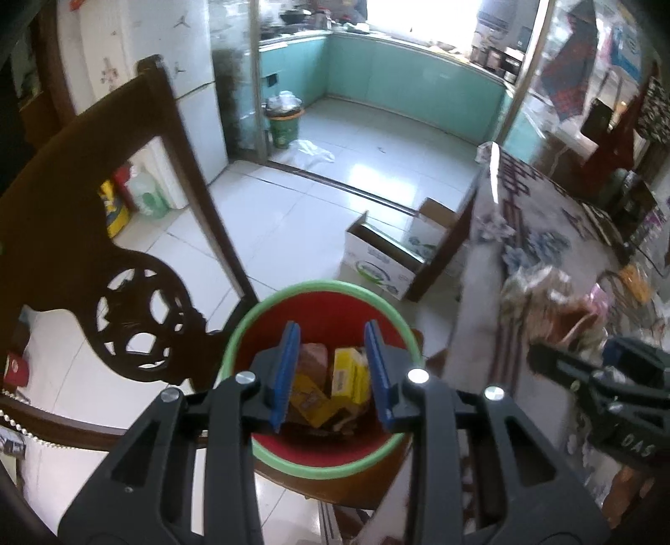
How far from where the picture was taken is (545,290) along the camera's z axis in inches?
4.37

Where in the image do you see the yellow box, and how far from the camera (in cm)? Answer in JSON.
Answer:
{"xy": [350, 375], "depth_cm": 37.9}

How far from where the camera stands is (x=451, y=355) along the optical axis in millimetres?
245

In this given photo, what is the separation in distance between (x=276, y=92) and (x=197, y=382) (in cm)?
191.6

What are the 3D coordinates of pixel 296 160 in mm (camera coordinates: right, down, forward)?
(-238, -656, 1558)

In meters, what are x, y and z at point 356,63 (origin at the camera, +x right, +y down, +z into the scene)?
(0.221, -1.895, 1.901)

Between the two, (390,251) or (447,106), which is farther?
(447,106)

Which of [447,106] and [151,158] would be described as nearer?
[151,158]

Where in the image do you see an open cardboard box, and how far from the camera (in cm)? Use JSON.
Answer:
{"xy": [394, 260], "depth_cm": 95.4}

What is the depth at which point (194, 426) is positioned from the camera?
0.061 metres

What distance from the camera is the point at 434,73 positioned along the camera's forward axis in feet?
5.564

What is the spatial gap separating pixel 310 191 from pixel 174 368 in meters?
1.248

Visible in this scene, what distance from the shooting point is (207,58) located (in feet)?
2.867

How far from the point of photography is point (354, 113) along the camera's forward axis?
2.098 metres

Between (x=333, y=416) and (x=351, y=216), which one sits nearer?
(x=333, y=416)

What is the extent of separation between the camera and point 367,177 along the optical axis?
5.050 feet

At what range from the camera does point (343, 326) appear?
0.392 meters

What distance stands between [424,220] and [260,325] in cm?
95.5

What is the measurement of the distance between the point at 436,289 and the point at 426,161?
43.69 inches
